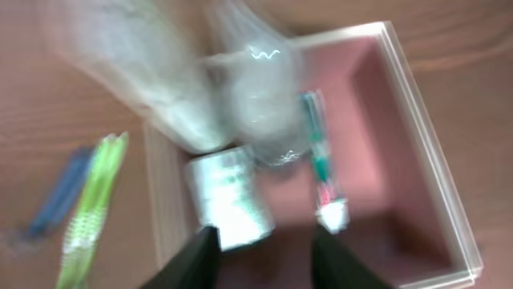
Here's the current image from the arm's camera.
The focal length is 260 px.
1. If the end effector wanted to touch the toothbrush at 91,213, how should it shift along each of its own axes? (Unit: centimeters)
18.1cm left, then 11.7cm down, then 14.8cm forward
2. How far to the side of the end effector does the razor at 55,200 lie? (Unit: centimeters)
22.5cm left
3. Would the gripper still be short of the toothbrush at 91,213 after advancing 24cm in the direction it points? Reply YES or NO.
NO
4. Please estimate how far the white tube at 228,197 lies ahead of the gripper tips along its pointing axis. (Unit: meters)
about 0.121m
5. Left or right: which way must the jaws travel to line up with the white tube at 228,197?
left
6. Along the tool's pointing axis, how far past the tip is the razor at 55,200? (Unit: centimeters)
about 15.8cm
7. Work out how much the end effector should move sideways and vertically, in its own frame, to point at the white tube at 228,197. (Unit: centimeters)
2.6cm left, then 7.4cm down
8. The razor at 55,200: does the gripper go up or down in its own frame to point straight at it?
down
